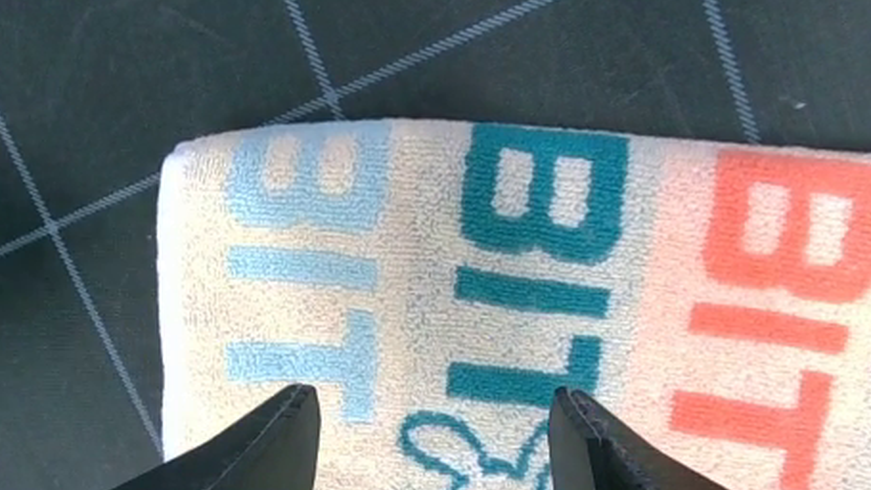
* **the towel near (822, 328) depth along approach from the fingertips:** 4.0 centimeters
* **the towel horizontal offset from tool tip:** Right 10.0 centimeters
